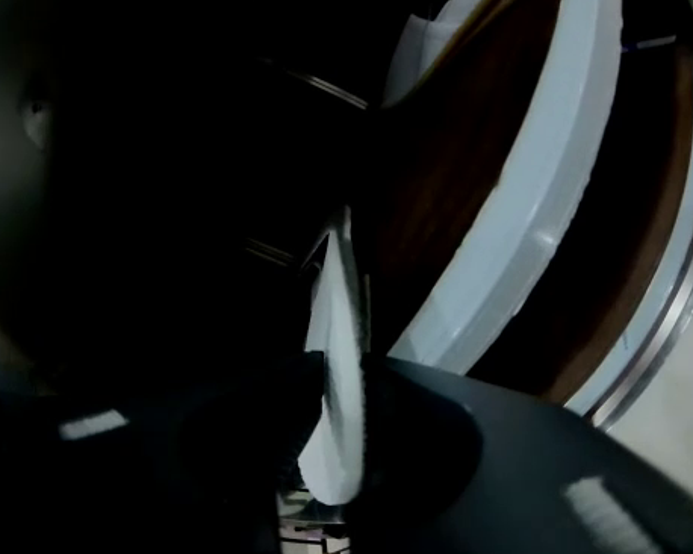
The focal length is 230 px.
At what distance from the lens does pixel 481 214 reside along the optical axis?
8.4 centimetres

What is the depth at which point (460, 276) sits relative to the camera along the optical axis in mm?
87

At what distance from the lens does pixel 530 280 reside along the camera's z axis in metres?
0.073

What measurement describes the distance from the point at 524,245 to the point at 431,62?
0.201 meters

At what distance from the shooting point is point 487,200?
0.082 metres

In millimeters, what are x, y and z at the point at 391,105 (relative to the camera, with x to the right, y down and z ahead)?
(58, -212, 234)

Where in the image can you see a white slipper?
(335,371)

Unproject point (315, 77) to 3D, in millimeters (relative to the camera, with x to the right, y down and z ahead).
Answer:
(-54, -351, 311)

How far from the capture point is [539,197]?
6.2 centimetres

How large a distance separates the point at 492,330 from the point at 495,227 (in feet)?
0.130

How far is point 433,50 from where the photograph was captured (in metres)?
0.137

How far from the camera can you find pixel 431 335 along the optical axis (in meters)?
0.094

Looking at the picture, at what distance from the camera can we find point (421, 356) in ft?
0.316

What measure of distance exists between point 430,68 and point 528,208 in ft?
0.629

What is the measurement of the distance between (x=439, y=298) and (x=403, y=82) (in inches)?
9.72
